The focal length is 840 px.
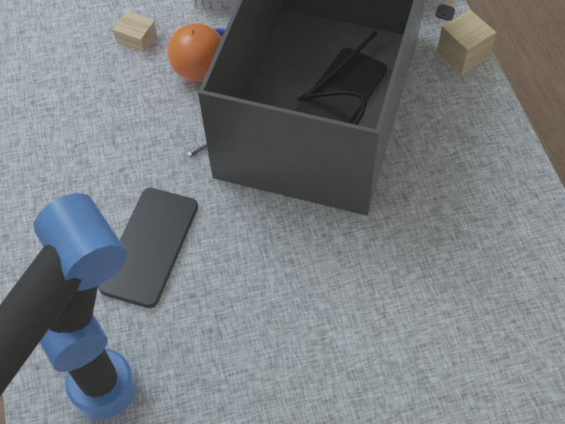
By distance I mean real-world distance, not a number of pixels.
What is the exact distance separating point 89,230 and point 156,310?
0.323 m

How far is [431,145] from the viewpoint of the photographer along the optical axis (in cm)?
107.0

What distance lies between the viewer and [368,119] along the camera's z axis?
1089 mm

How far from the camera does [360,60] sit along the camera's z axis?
112.9 centimetres

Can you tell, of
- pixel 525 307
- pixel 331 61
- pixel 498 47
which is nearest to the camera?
pixel 525 307

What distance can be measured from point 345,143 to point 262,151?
110 millimetres

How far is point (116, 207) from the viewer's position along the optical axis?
1032mm

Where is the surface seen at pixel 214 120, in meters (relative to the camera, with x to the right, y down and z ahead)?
(-0.076, -0.102, 0.941)

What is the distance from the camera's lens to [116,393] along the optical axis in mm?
876

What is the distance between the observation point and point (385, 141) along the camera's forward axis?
3.309 feet

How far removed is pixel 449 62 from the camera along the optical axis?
1.136 m

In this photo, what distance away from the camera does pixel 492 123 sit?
1.086m

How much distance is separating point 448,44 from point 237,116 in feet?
1.158

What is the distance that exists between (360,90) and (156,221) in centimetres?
32.0

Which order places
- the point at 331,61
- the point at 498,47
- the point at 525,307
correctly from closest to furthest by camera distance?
the point at 525,307 → the point at 331,61 → the point at 498,47

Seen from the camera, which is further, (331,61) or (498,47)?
(498,47)

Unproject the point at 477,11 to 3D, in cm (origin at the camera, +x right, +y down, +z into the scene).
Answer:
(51.6, -52.9, 220.4)

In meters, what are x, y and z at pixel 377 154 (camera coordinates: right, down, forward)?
(0.104, -0.063, 0.919)

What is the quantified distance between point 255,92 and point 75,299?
494mm

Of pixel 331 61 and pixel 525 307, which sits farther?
pixel 331 61

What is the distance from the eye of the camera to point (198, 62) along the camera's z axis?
107.7 centimetres

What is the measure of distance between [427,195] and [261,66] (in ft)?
0.957
